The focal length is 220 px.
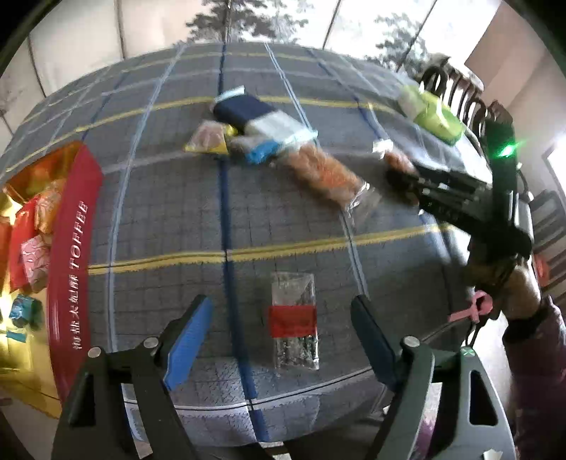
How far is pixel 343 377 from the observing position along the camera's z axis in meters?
0.135

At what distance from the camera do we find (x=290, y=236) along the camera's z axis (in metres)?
0.175

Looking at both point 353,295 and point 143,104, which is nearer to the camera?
point 353,295

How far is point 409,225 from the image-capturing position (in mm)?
204

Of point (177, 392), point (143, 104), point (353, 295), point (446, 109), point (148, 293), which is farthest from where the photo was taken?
point (446, 109)

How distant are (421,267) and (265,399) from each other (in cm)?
18.5

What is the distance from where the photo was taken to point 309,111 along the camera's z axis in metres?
0.255

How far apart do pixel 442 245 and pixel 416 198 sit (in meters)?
0.065

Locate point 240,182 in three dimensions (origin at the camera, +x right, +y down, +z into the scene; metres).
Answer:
(-0.037, -0.052, 0.188)

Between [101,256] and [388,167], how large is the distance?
0.319 meters

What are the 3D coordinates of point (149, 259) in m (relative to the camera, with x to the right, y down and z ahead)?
(-0.102, 0.015, 0.145)

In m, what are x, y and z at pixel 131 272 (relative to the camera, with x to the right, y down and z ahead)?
(-0.117, 0.025, 0.139)

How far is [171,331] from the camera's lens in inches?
3.05

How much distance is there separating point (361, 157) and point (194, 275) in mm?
219

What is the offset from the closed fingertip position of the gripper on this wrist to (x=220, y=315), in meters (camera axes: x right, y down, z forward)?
(-0.042, 0.017, 0.009)

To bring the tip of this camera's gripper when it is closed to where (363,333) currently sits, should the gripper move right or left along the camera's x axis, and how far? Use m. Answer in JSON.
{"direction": "right", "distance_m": 0.038}

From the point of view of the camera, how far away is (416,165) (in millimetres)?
221

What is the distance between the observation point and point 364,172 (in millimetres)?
224

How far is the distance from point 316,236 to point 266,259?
0.046 metres

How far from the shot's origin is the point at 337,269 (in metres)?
0.170

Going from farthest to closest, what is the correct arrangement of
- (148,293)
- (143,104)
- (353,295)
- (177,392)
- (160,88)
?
(160,88)
(143,104)
(353,295)
(148,293)
(177,392)

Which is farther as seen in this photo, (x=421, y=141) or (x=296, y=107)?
(x=421, y=141)

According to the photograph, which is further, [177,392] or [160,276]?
[160,276]

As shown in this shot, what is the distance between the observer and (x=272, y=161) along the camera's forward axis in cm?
20.3

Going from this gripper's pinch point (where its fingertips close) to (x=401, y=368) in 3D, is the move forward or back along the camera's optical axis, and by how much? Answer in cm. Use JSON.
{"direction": "back", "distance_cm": 7.1}

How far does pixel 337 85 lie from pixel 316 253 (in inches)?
13.04

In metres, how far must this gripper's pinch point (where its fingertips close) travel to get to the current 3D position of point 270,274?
0.031
